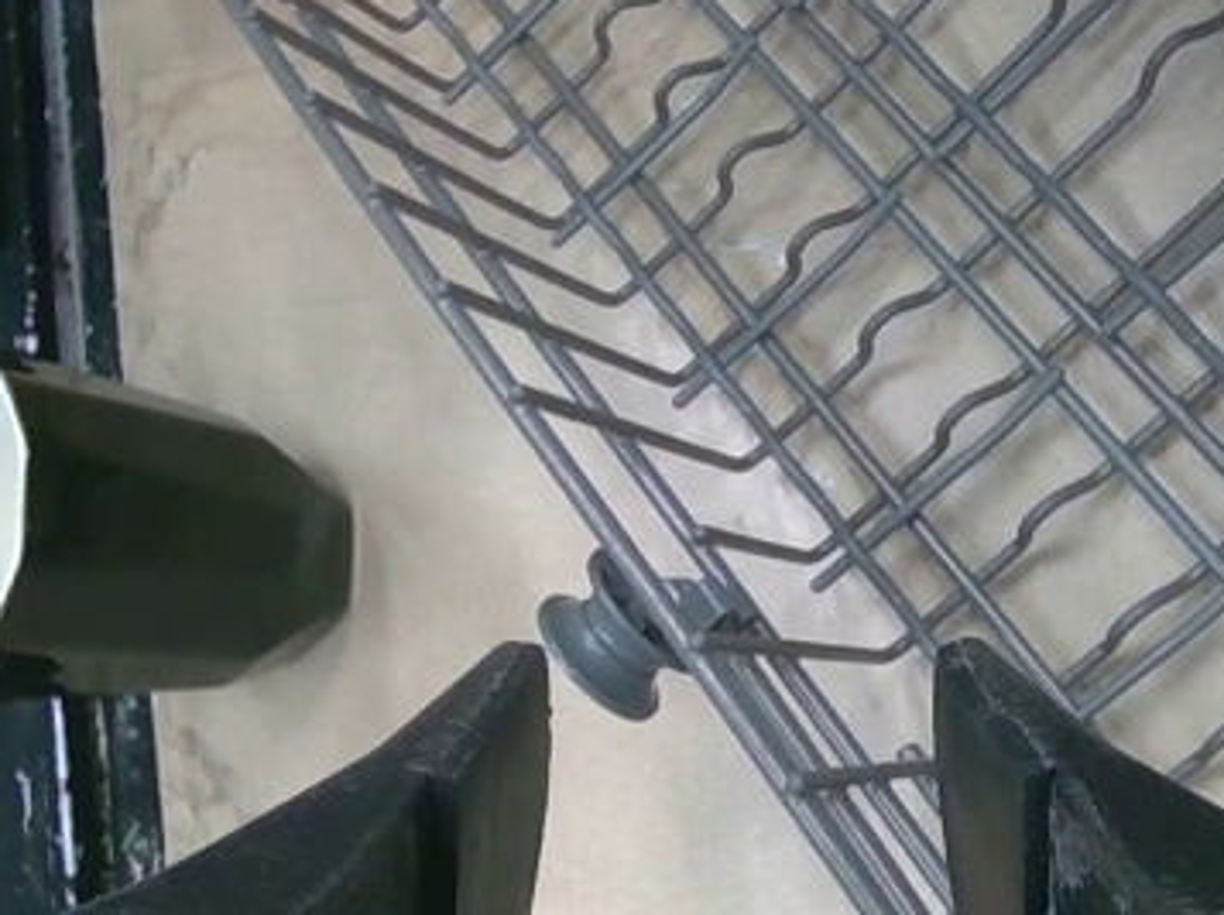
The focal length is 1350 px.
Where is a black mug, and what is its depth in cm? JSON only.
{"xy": [77, 532], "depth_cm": 29.8}
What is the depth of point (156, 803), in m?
0.42
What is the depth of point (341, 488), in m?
0.40
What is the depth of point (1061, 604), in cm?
29.2
